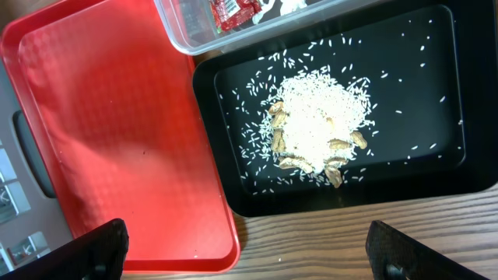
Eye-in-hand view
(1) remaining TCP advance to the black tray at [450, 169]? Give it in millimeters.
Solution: 159 millimetres
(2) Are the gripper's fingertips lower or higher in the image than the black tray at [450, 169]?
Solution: Lower
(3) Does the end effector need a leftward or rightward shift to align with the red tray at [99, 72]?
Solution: Left
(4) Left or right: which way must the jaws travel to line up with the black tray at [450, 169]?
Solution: Right
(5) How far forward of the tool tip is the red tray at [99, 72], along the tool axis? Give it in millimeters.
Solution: 281 millimetres
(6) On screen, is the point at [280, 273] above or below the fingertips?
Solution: Below
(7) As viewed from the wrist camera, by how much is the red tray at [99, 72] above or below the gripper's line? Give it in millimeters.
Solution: Up 11 millimetres
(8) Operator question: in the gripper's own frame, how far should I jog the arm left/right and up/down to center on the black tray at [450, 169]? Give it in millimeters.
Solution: Right 216 millimetres; down 69 millimetres
